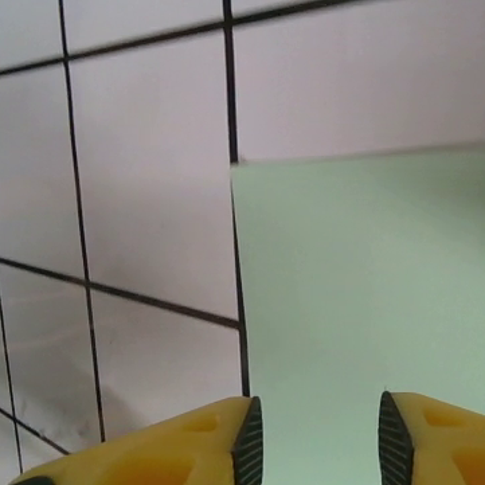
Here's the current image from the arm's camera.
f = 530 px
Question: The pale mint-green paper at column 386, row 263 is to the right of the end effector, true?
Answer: yes

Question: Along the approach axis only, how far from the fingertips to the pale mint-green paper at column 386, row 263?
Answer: 2.2 in

